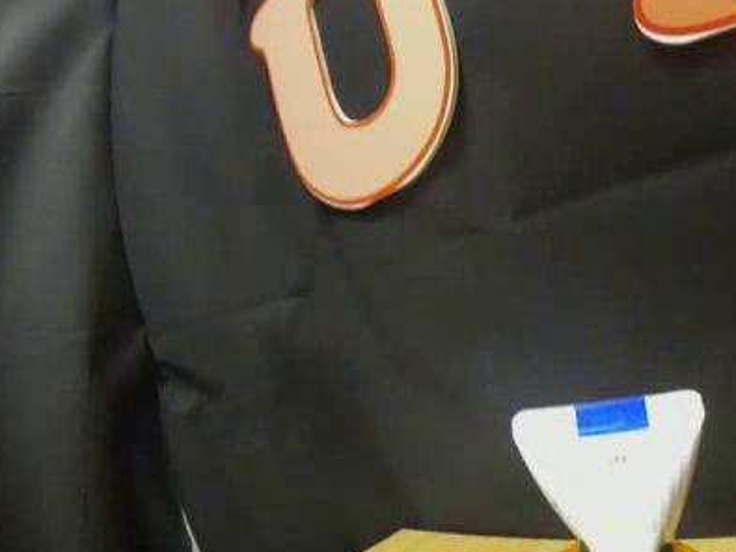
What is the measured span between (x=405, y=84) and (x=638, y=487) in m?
0.40

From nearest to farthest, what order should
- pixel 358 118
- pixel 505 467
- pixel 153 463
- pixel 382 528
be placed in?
pixel 505 467
pixel 358 118
pixel 382 528
pixel 153 463

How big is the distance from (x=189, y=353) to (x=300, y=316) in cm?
19.1

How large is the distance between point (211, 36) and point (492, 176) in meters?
0.49

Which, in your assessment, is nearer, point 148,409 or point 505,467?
point 505,467

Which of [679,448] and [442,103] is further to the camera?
[442,103]

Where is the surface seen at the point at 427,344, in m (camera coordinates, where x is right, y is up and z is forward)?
(0.049, -0.064, 0.495)

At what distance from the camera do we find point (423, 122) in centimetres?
44.6

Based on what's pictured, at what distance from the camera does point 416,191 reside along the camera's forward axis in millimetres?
467

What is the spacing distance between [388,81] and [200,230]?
0.34m

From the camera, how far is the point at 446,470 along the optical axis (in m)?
0.52

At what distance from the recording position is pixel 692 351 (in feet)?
1.04

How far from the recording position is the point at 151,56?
0.76 metres

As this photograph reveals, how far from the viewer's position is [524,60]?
0.36 meters

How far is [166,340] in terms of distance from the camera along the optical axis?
0.74 m

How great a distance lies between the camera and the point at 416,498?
1.847 ft

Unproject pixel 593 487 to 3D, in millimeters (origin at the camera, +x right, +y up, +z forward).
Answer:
(52, -60, 131)

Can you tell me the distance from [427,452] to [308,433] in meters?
0.15

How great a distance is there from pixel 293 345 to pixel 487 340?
255 mm

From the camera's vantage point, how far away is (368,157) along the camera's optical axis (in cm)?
50.5

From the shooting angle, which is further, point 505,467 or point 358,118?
point 358,118

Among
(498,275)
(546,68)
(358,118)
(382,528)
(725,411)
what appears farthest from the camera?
(382,528)

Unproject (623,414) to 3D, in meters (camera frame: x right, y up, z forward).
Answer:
(0.066, -0.043, 0.144)
